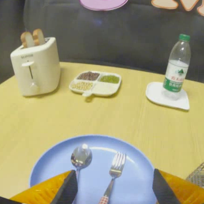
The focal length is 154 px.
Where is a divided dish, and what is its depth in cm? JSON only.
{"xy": [96, 82], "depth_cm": 48.6}
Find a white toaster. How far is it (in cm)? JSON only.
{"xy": [35, 67], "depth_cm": 37.5}
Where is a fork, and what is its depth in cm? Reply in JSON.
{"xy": [107, 194], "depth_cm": 21.3}
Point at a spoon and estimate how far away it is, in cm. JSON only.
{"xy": [80, 159], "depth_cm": 26.2}
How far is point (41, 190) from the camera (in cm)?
9.5
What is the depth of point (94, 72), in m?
0.563
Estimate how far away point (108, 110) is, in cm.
39.6
